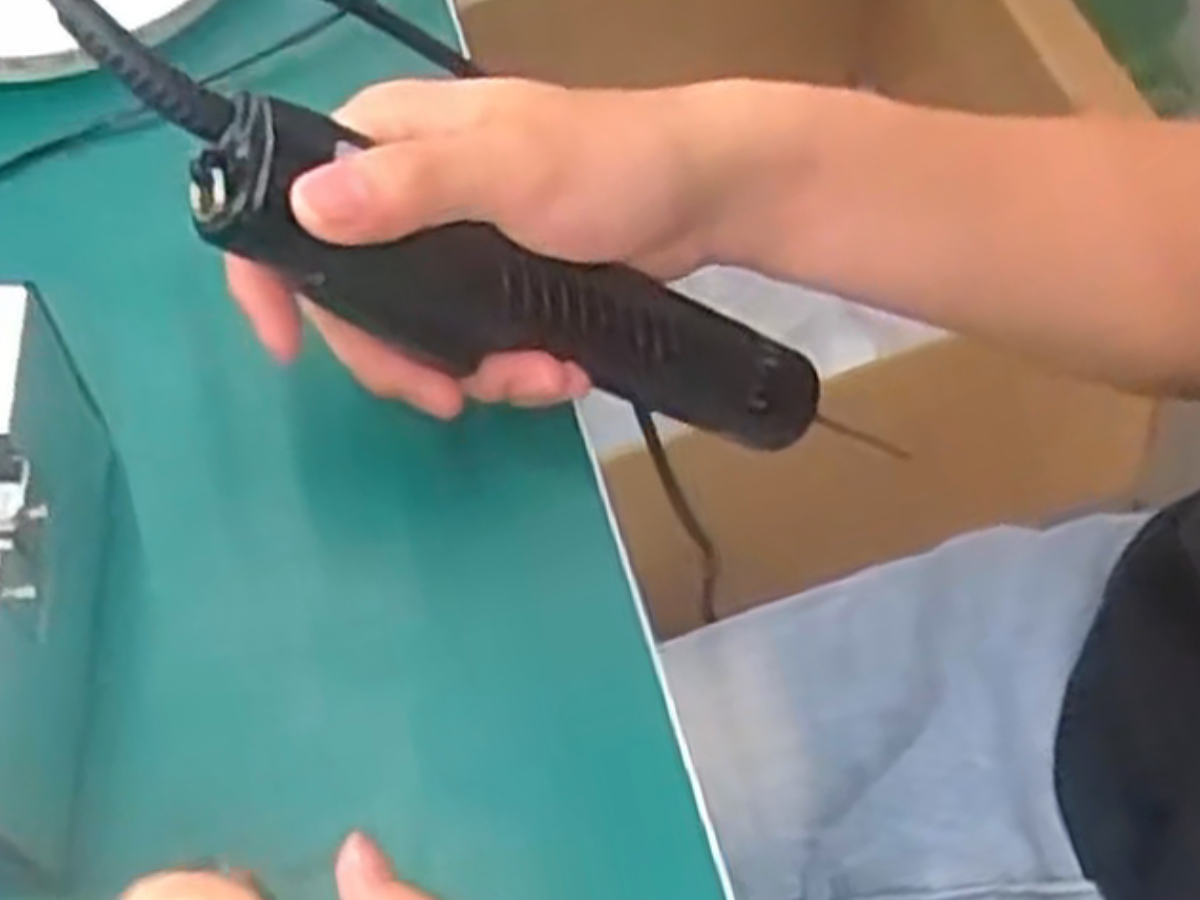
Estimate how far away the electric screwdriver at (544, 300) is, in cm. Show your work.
Opposite edges: (200, 146), (802, 441)
True size across the view ≈ 18.2 cm
Size in the image = √((802 − 200)² + (441 − 146)²) = 670 px
Focal length ≈ 1480 px
Depth = focal length × true size ÷ size in the image = 1480 × 18.2 ÷ 670 = 40.2 cm
